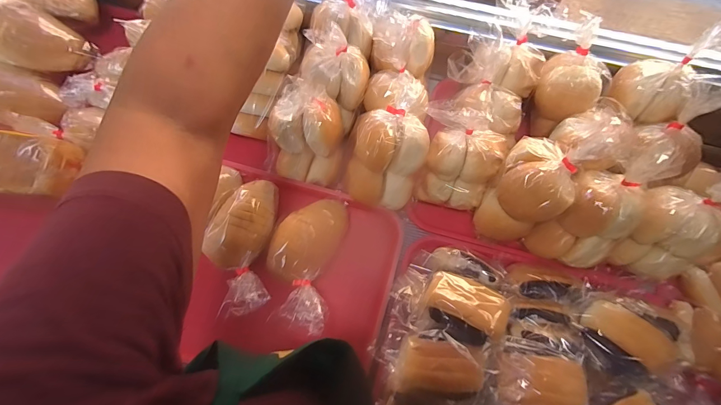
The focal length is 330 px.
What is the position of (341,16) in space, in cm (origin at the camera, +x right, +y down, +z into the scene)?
(-2.9, -28.6, 50.8)

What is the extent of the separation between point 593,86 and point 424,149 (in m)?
0.26

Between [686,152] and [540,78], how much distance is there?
21.7cm

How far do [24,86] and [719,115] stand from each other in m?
1.18

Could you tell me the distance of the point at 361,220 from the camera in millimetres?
538

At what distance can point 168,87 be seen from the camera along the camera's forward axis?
22.1 cm

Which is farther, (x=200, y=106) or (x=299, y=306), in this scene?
(x=299, y=306)

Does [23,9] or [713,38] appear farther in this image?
[23,9]

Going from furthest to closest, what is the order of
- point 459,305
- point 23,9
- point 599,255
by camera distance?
point 23,9 > point 599,255 > point 459,305

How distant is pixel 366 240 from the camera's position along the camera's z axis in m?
0.54

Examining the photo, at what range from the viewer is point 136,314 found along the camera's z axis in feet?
0.57

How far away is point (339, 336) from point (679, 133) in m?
0.57

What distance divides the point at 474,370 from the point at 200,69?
42.2cm

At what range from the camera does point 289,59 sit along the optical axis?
508 mm

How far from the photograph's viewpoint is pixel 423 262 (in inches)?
18.91

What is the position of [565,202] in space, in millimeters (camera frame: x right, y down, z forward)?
(268, 0, 432)

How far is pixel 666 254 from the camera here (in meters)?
0.45

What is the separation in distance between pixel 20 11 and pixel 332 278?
0.67m

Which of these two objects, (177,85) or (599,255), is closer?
(177,85)

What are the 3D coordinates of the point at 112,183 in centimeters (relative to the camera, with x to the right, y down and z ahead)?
(-14.3, -1.1, 19.1)

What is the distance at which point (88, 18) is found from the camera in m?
0.59

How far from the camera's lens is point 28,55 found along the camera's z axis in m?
0.54

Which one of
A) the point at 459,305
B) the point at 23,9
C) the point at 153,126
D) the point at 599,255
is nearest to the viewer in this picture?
the point at 153,126
